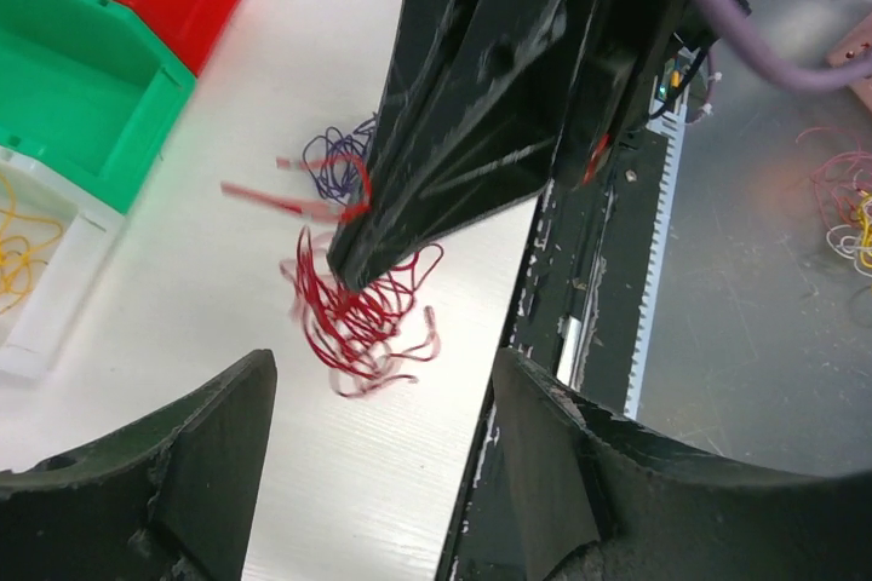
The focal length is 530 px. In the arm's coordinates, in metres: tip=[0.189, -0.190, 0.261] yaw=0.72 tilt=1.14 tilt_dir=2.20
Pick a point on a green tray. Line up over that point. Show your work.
Green tray: at (47, 75)
Going straight down, the gripper lands at: (323, 399)
Offset right in the image ≈ -0.216 m
Offset up in the image ≈ 0.243 m
Image right, in the arm's axes = (cos(yaw), sin(yaw)) = (cos(0.72), sin(0.72)) = (0.752, 0.659)
Image up, in the arm's axes = (-sin(yaw), cos(yaw)) = (-0.659, 0.752)
Move = offset right × image right + offset up × image up = -0.216 × (0.752, 0.659) + 0.243 × (-0.659, 0.752) = (-0.323, 0.040) m
Target = tip + move = (0.189, -0.190) + (-0.323, 0.040) = (-0.134, -0.150) m
Distance to move = √((-0.323)² + 0.040²) = 0.325 m
Already lined up (within 0.02 m)? 0.325 ≥ 0.02, so no
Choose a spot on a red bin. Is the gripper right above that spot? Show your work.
Red bin: at (187, 23)
Going straight down, the gripper lands at: (323, 399)
Offset right in the image ≈ -0.109 m
Offset up in the image ≈ 0.269 m
Image right, in the arm's axes = (cos(yaw), sin(yaw)) = (cos(0.72), sin(0.72)) = (0.752, 0.659)
Image up, in the arm's axes = (-sin(yaw), cos(yaw)) = (-0.659, 0.752)
Move = offset right × image right + offset up × image up = -0.109 × (0.752, 0.659) + 0.269 × (-0.659, 0.752) = (-0.259, 0.130) m
Target = tip + move = (0.189, -0.190) + (-0.259, 0.130) = (-0.070, -0.060) m
Distance to move = √((-0.259)² + 0.130²) = 0.290 m
Lined up (within 0.02 m)? 0.290 ≥ 0.02, so no
